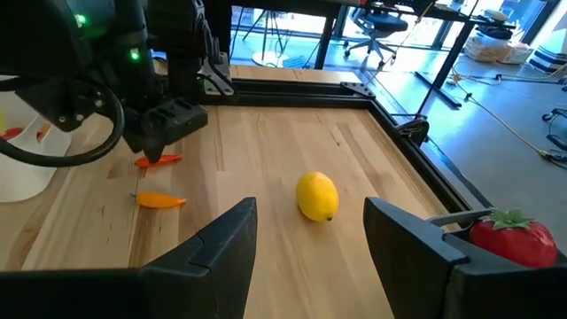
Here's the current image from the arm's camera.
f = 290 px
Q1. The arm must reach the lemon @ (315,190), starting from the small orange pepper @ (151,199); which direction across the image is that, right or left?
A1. right

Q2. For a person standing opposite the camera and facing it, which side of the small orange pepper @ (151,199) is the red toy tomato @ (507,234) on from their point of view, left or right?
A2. left

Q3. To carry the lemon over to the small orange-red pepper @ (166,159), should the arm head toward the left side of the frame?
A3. yes

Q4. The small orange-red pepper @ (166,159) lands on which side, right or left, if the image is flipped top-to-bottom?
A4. left

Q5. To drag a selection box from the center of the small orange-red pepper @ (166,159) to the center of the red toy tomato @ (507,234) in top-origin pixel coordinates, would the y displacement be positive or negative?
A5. positive

